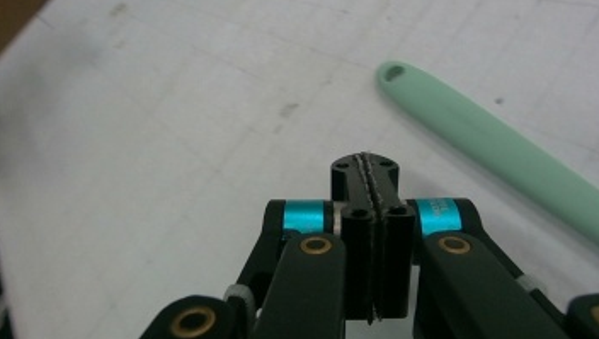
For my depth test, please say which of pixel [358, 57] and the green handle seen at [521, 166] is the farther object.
Pixel [358, 57].
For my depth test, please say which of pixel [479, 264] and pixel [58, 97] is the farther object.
Pixel [58, 97].
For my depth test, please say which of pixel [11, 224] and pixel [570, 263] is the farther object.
Pixel [11, 224].
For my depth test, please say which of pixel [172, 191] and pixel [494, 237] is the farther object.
Pixel [172, 191].
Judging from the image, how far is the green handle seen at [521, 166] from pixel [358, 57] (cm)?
8.3 centimetres.
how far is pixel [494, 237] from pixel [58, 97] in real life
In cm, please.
31.8 centimetres.
